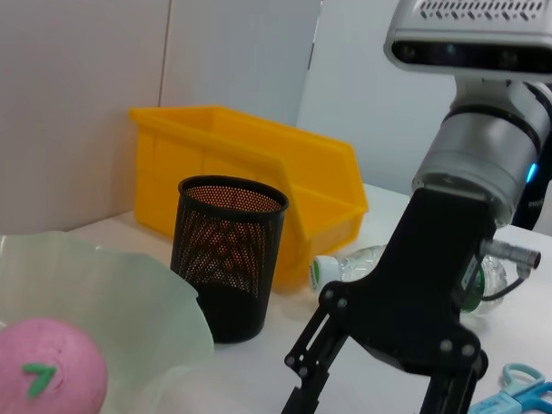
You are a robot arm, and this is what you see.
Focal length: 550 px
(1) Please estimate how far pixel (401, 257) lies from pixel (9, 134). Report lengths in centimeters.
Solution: about 34cm
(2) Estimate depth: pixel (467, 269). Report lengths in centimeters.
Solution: about 26cm
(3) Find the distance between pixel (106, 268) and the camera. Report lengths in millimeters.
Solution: about 392mm
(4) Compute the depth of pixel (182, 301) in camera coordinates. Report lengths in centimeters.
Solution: about 34cm
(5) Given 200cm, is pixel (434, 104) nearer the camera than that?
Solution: yes
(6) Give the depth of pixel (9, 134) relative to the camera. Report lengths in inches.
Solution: about 18in
